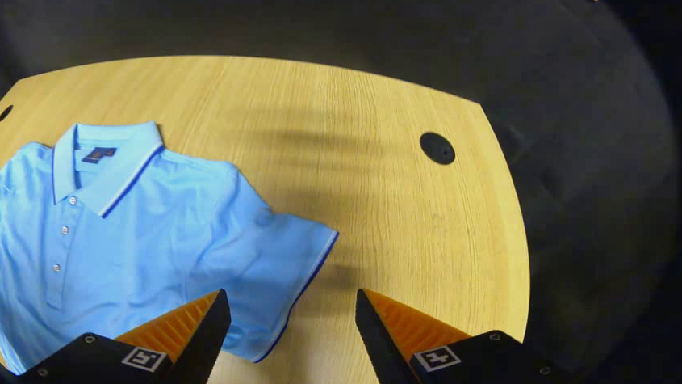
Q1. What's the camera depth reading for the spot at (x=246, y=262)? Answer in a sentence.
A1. The depth of the spot at (x=246, y=262) is 19 cm.

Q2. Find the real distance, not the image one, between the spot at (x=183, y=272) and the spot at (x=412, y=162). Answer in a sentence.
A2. A straight line from the spot at (x=183, y=272) to the spot at (x=412, y=162) would be 25 cm long.

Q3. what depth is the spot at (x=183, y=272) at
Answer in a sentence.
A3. Relative to the camera, the spot at (x=183, y=272) sits at a depth of 17 cm.

